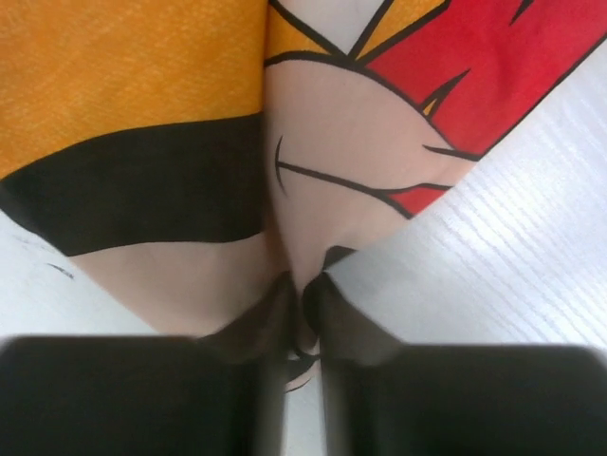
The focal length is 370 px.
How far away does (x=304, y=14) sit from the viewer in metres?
0.115

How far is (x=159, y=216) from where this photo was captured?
12.3 cm

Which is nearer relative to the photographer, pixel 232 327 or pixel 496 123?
pixel 232 327

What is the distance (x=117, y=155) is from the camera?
0.378 feet

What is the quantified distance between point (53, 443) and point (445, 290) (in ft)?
0.487

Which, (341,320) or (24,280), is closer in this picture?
(341,320)

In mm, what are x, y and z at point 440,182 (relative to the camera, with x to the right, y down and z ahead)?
(48, -18, 131)

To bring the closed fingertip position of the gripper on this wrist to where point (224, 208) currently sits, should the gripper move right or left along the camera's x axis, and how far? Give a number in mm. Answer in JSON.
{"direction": "left", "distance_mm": 26}

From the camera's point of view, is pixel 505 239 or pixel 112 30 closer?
pixel 112 30

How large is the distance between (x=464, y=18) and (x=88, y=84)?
11.4 cm

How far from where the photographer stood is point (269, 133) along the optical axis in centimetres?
12.3

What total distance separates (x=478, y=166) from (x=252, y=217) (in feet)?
0.274

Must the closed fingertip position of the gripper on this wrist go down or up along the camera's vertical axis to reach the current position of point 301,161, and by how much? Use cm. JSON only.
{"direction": "up", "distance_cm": 4.2}

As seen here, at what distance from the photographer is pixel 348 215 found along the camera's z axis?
0.132 meters

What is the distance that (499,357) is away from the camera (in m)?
0.032

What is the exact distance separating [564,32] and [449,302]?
0.336 feet

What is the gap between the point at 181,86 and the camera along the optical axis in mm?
107

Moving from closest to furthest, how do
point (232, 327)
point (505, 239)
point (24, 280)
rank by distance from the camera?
point (232, 327)
point (505, 239)
point (24, 280)

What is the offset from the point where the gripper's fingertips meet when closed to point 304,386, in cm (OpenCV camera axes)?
(0.2, 5.7, 3.1)

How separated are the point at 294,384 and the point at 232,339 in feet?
0.285

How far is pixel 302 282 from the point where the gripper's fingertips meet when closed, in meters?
0.013

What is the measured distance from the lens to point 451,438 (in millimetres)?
29

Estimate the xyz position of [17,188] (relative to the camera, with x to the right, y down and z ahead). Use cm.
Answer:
(-9.5, -1.5, 12.1)

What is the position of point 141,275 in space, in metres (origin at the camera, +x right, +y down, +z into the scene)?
(-0.059, 0.015, 0.134)

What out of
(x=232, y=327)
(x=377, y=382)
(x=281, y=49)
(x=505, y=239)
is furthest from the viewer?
(x=505, y=239)

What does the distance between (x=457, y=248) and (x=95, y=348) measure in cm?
14.0

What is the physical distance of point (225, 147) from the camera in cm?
11.7
